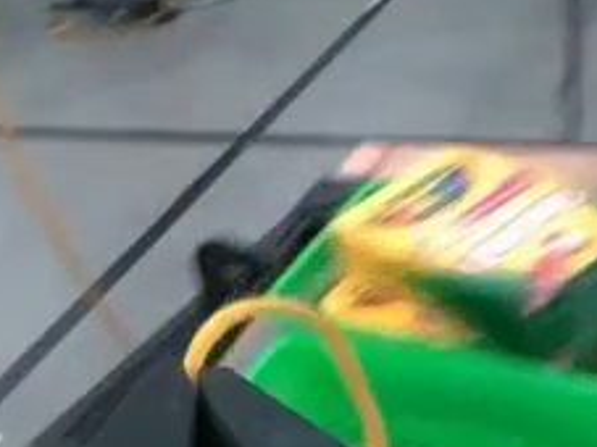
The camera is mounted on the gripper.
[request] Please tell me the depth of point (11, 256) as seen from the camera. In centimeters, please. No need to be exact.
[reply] 261 cm
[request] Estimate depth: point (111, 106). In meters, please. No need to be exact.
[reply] 3.59 m
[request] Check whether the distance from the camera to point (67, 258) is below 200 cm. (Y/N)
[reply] N
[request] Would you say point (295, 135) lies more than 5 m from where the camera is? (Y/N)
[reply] N
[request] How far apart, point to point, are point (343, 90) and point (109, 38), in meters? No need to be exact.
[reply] 1.69 m
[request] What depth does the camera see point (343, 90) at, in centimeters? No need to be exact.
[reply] 328 cm
